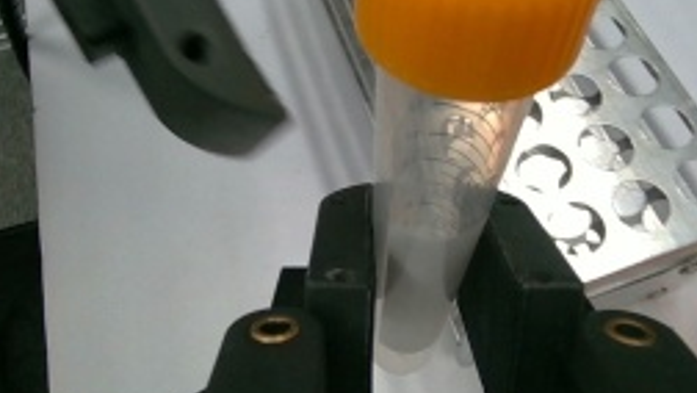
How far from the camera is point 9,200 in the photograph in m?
1.060

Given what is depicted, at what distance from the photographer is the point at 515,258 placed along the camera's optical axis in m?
0.078

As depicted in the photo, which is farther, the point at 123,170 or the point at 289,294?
the point at 123,170

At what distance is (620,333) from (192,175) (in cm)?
25.2

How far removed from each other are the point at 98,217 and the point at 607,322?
0.873ft

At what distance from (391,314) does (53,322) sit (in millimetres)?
217

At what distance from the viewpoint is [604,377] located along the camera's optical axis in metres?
0.061

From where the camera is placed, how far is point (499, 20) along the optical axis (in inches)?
1.74

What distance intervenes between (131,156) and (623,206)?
22.8cm

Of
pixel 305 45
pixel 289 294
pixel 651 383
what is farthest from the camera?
pixel 305 45

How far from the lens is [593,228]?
19.1 centimetres

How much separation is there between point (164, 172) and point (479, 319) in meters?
0.238

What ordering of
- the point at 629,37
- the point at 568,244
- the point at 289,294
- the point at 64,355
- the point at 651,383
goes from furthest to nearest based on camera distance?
the point at 64,355 > the point at 629,37 > the point at 568,244 > the point at 289,294 > the point at 651,383

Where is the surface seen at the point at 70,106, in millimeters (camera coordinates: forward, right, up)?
(319, -147, 48)

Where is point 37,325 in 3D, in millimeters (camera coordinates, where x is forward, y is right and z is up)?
(382, -196, -81)

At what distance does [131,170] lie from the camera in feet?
0.984

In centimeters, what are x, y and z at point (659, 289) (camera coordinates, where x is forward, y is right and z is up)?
(23.7, 12.4, -3.7)

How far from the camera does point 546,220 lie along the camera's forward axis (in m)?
0.193

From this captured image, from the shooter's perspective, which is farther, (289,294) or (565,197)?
(565,197)

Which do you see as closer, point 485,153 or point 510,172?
point 485,153

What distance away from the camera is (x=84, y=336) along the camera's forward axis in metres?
0.264

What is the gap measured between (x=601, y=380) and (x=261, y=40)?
0.298m

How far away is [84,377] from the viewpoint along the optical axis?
0.256m
